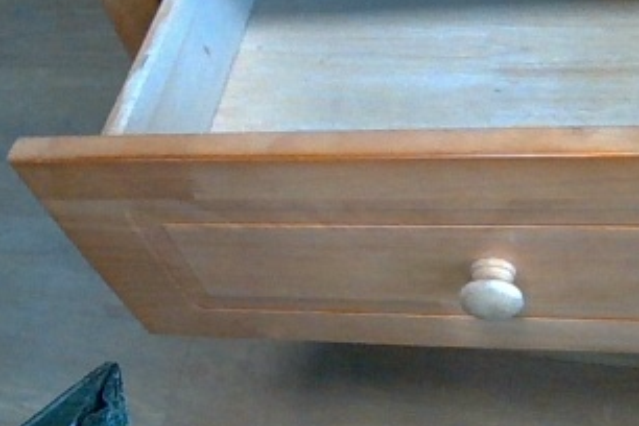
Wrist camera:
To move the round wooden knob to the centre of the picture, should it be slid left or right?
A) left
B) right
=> A)
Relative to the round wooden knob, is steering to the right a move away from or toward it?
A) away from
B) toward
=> B)
